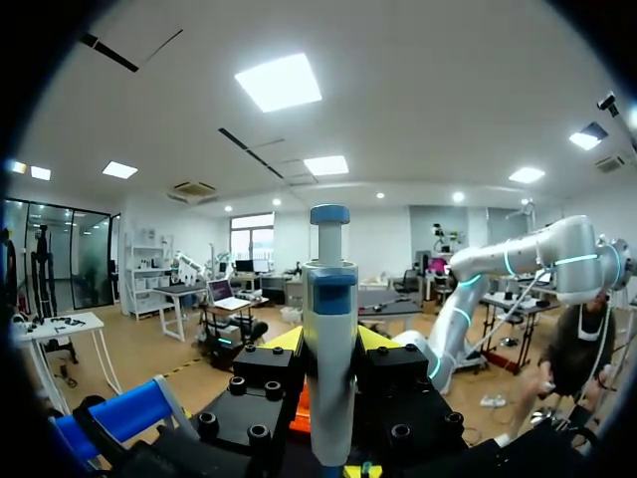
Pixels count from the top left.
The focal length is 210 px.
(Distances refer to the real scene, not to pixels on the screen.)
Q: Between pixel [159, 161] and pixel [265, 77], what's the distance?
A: About 7.3 ft apart.
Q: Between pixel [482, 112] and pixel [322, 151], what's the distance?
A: About 6.9 ft apart.
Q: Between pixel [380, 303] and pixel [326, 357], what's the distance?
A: About 6.8 ft apart.
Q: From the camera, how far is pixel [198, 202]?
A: 13.6 ft or so.
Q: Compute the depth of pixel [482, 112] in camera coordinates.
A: That's 4.6 ft.
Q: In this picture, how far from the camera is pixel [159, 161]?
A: Approximately 7.0 ft.
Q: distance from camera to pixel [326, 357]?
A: About 0.3 ft from the camera.
